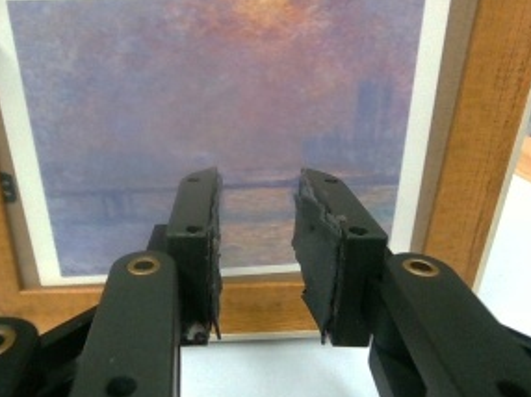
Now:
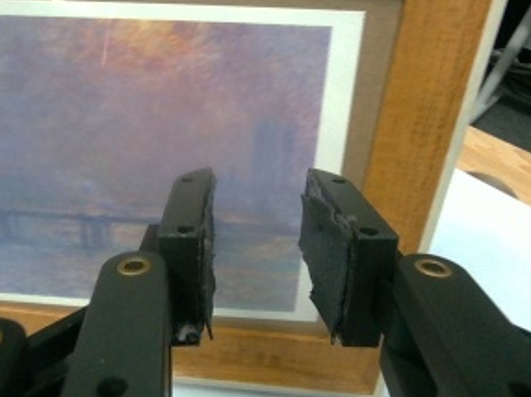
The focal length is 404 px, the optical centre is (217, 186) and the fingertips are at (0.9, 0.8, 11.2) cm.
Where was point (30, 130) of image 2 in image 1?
[150, 107]
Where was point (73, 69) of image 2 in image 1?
[194, 44]
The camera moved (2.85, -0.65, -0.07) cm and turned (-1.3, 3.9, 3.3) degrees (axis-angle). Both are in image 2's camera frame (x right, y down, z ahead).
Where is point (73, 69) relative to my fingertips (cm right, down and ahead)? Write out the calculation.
Same point in image 1: (194, 44)
Lens distortion: small
Without the rotation = (194, 44) rotated by (1.3, -3.9, -3.3) degrees = (157, 35)
Parallax in x = 157 - 73 = 84 px
Pixels from centre = 157 - 217 = -60 px
Depth = (focal length * move right - pixels from centre * move ahead) / parallax = (404 * 2.85 - (-60) * (-0.07)) / 84 = (1151.4 - 4.2) / 84 = 1147.2 / 84 = 13.7 cm
Right of the camera = (x - centre x) * depth / focal length = (73 - 217) * 13.7 / 404 = -4.9 cm
Down from the camera = (y - centre y) * depth / focal length = (69 - 186) * 13.7 / 404 = -4.0 cm
Offset = (right, down, depth) - fingertips = (-4.9, -4.0, 13.7) - (0.9, 0.8, 11.2) = (-5.8, -4.8, 2.5) cm
Is that point where the fingertips would close? no
